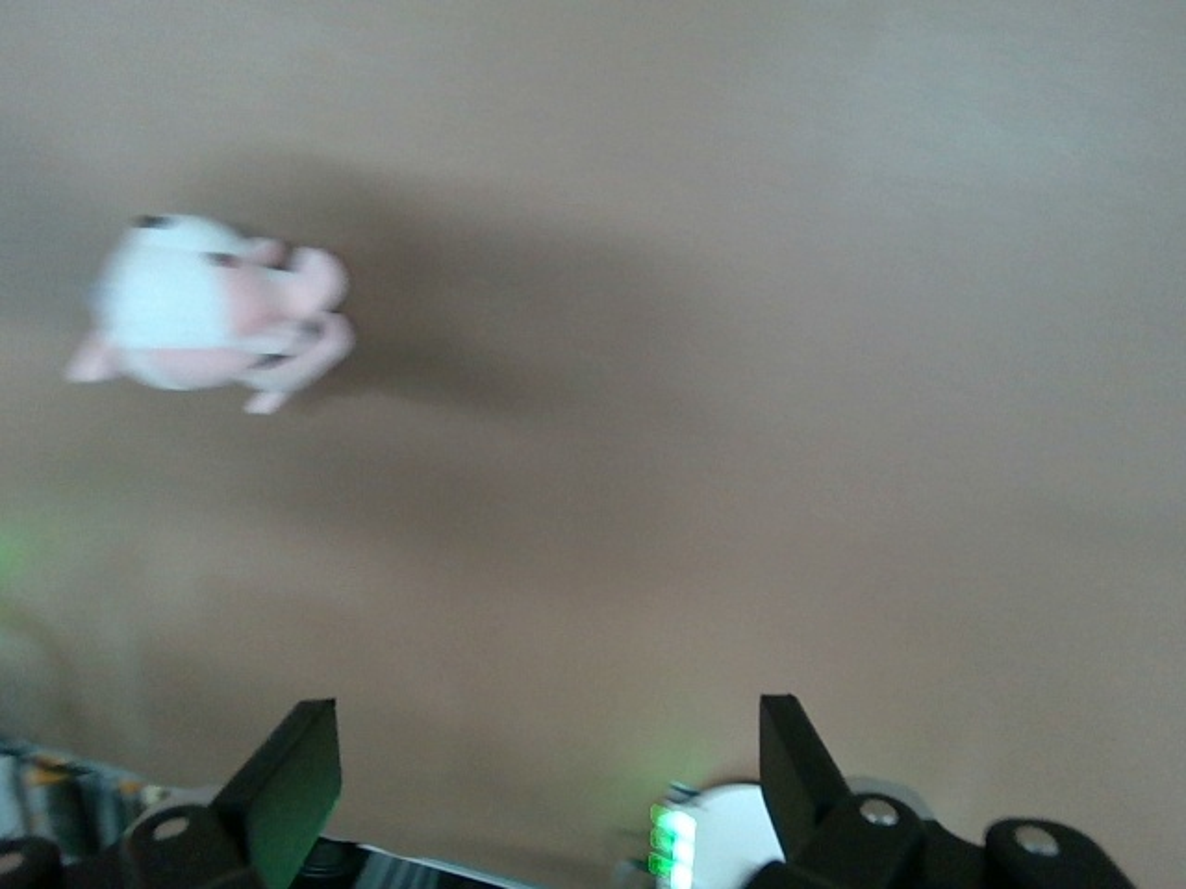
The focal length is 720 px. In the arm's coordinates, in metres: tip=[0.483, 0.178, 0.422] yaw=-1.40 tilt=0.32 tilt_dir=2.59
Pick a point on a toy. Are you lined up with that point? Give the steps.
Toy: pixel (204, 306)
Going straight down, the gripper lands at: (692, 338)
Offset right in the image ≈ -0.302 m
Offset up in the image ≈ 0.044 m
Image right, in the arm's axes = (cos(yaw), sin(yaw)) = (cos(-1.40), sin(-1.40)) = (0.170, -0.985)
Image up, in the arm's axes = (-sin(yaw), cos(yaw)) = (0.985, 0.170)
Move = offset right · image right + offset up · image up = -0.302 · (0.170, -0.985) + 0.044 · (0.985, 0.170) = (-0.008, 0.305) m
Goal = tip + move = (0.483, 0.178) + (-0.008, 0.305) = (0.475, 0.483) m
Length of the move = √((-0.008)² + 0.305²) = 0.305 m
Lined up (within 0.02 m)? 0.305 ≥ 0.02, so no
